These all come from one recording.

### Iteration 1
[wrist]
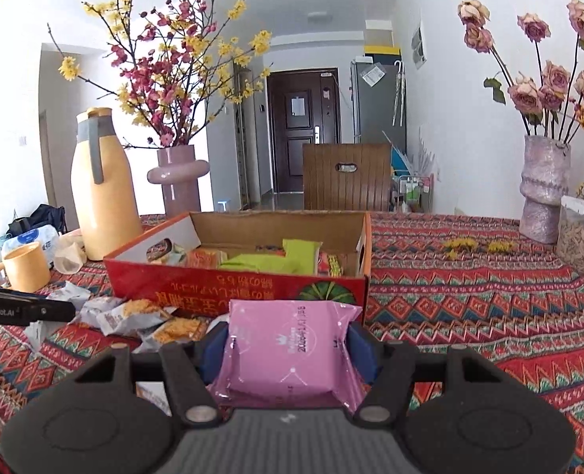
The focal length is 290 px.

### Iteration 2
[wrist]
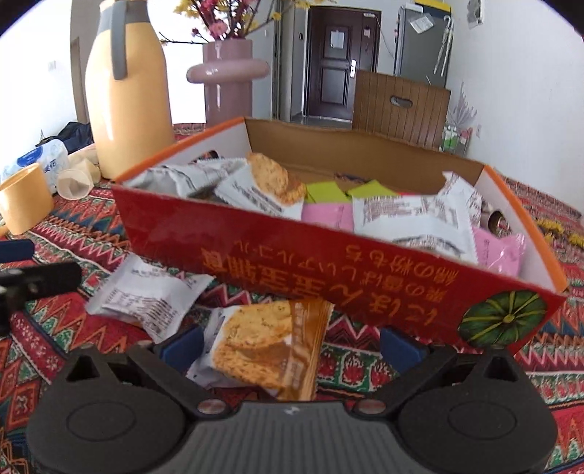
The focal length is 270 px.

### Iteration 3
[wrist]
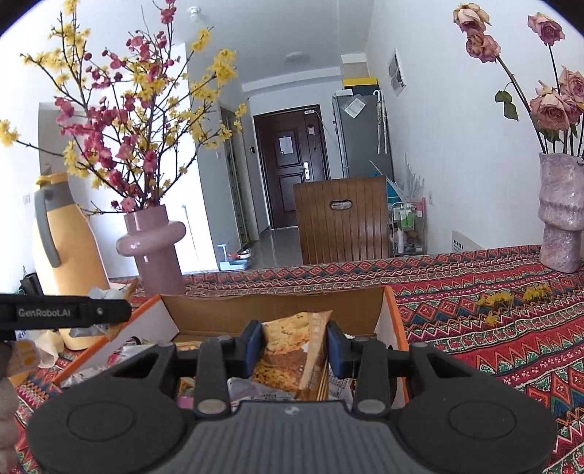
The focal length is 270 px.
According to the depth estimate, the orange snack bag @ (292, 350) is 5 inches from the camera.
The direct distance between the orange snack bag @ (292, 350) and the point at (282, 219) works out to 188 inches.
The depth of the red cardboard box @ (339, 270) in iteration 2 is 6 inches.
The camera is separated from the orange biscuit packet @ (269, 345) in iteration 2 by 5 inches.
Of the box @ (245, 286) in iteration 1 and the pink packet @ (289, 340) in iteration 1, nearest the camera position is the pink packet.
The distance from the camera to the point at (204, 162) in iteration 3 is 108 inches.
